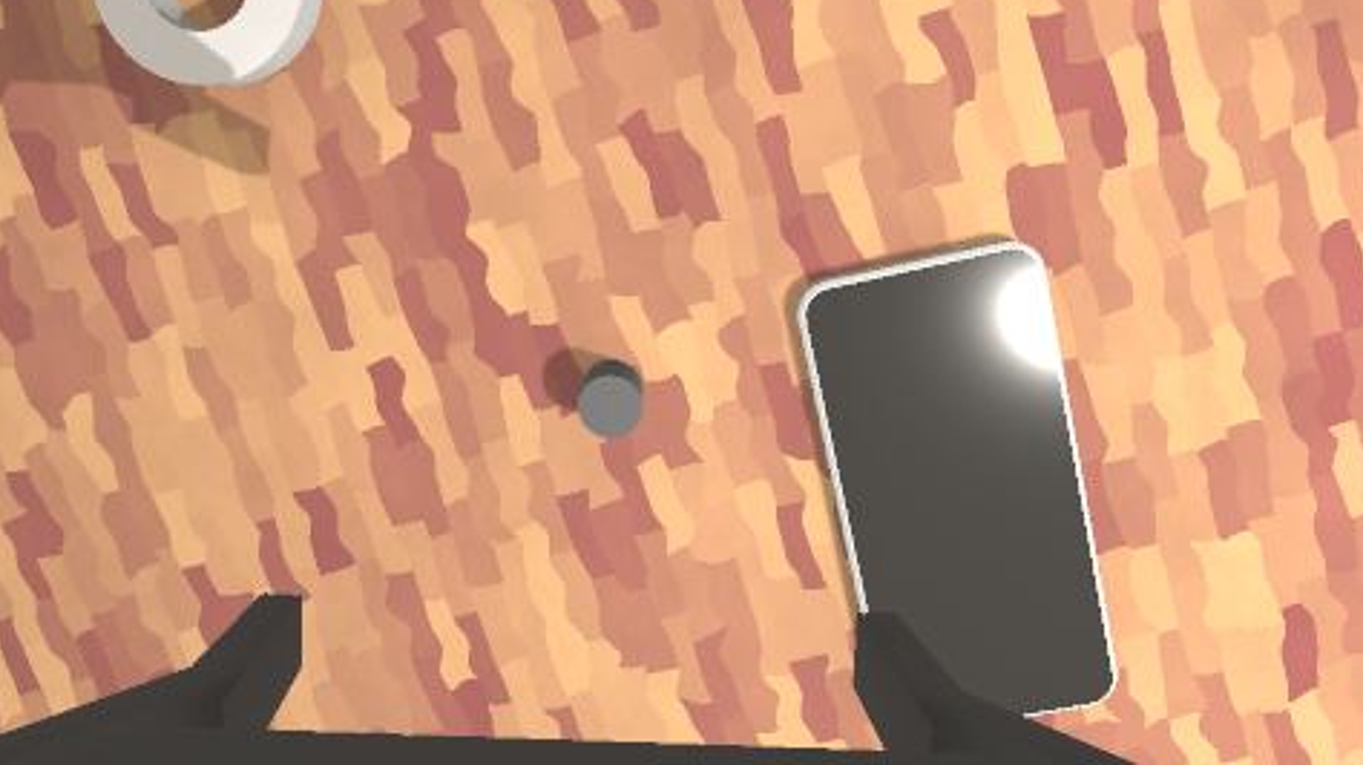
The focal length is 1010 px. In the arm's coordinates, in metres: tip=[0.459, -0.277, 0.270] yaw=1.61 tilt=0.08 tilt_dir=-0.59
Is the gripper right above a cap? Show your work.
Cap: at (611, 398)
Going straight down, the gripper lands at: (612, 324)
Error right in the picture ≈ 0.000 m
Error up in the picture ≈ -0.018 m
Picture right, in the arm's axes = (cos(yaw), sin(yaw)) = (cos(1.61), sin(1.61)) = (-0.039, 0.999)
Picture up, in the arm's axes = (-sin(yaw), cos(yaw)) = (-0.999, -0.039)
Move = error right × picture right + error up × picture up = 0.000 × (-0.039, 0.999) + (-0.018) × (-0.999, -0.039) = (0.018, 0.001) m
Target = tip + move = (0.459, -0.277) + (0.018, 0.001) = (0.477, -0.276) m
Length of the move = √(0.018² + 0.001²) = 0.018 m
Lined up (within 0.02 m)? 0.018 < 0.02, so yes
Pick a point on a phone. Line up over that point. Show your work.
Phone: at (961, 470)
Going straight down, the gripper lands at: (612, 324)
Error right in the picture ≈ 0.109 m
Error up in the picture ≈ -0.040 m
Picture right, in the arm's axes = (cos(yaw), sin(yaw)) = (cos(1.61), sin(1.61)) = (-0.039, 0.999)
Picture up, in the arm's axes = (-sin(yaw), cos(yaw)) = (-0.999, -0.039)
Move = error right × picture right + error up × picture up = 0.109 × (-0.039, 0.999) + (-0.040) × (-0.999, -0.039) = (0.036, 0.110) m
Target = tip + move = (0.459, -0.277) + (0.036, 0.110) = (0.495, -0.167) m
Length of the move = √(0.036² + 0.110²) = 0.116 m
Already lined up (within 0.02 m)? 0.116 ≥ 0.02, so no
